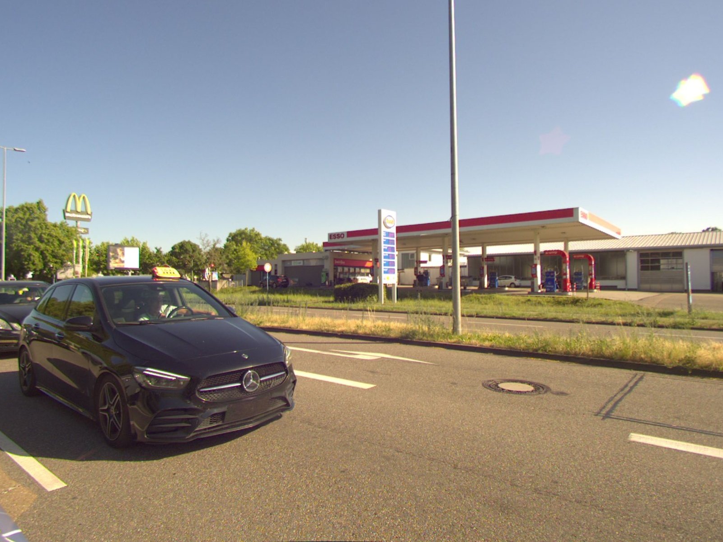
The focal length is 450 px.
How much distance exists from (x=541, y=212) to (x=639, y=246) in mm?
24304

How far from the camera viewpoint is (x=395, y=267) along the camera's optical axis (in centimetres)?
3255

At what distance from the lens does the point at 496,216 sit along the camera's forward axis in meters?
35.2

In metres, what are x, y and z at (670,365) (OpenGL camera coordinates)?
(4.64, -1.38, -7.12)

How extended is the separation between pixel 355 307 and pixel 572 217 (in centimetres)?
1647

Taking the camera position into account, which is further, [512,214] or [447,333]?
[512,214]

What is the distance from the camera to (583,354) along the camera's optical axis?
797 centimetres

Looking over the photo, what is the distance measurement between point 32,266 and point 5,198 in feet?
193

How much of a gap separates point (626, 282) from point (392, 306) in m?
33.6

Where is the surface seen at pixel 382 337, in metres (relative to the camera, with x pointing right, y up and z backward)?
(0.46, -1.47, -10.23)

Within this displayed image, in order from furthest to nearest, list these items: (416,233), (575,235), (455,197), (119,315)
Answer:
(575,235), (416,233), (455,197), (119,315)

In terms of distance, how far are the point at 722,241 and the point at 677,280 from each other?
5.20 metres

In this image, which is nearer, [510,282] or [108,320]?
[108,320]

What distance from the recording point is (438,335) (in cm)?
998

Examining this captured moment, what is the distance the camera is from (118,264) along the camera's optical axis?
5213cm

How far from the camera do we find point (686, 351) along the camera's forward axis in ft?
24.3

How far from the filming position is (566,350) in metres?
8.25

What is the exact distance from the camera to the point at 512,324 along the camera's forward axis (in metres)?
18.1

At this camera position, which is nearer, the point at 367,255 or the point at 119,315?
the point at 119,315

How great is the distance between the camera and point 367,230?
42.8 m

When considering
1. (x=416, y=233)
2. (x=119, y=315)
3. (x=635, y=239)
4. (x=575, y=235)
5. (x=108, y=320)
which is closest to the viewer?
(x=108, y=320)

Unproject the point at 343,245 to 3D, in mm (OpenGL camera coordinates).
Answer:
(-1935, 2641, -47114)

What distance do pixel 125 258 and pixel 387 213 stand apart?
36918 millimetres
